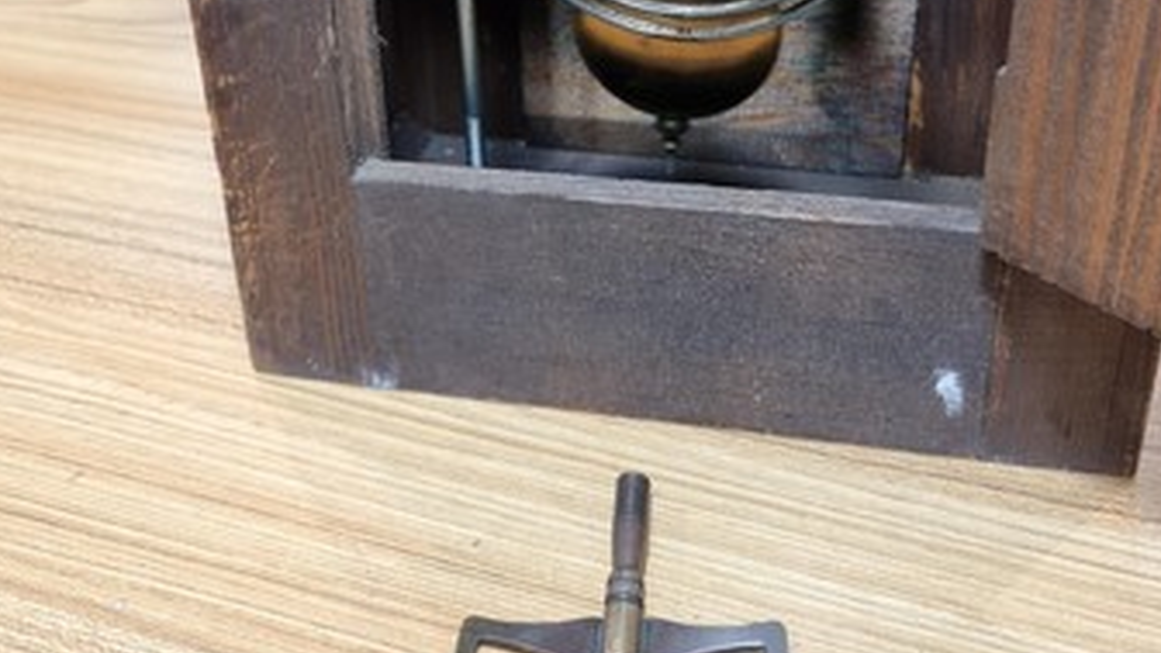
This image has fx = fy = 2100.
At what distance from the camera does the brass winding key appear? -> 16.4 inches
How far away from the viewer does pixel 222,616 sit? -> 17.1 inches
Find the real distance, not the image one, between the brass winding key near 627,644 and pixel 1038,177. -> 4.9 inches
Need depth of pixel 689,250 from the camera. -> 18.2 inches
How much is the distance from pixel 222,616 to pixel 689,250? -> 4.9 inches
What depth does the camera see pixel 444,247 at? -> 18.7 inches
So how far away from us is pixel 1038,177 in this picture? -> 16.7 inches
